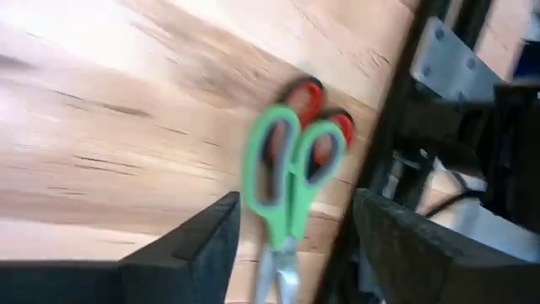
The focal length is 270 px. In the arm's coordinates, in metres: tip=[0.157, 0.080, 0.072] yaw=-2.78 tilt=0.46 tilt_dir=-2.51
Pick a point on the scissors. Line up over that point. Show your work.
Scissors: pixel (287, 169)
Spot straight below the gripper: (231, 152)
Error right in the picture ~ 0.041 m
Error up in the picture ~ -0.017 m
Picture right, in the arm's axes = (cos(yaw), sin(yaw)) = (cos(-2.78), sin(-2.78)) = (-0.935, -0.354)
Picture up, in the arm's axes = (-sin(yaw), cos(yaw)) = (0.354, -0.935)
Move = error right * picture right + error up * picture up = 0.041 * (-0.935, -0.354) + (-0.017) * (0.354, -0.935) = (-0.044, 0.001) m
Goal = tip + move = (0.157, 0.080) + (-0.044, 0.001) = (0.113, 0.081) m
Distance to move = sqrt((-0.044)**2 + 0.001**2) = 0.044 m
Lined up before the move (within 0.02 m)? 0.044 >= 0.02, so no
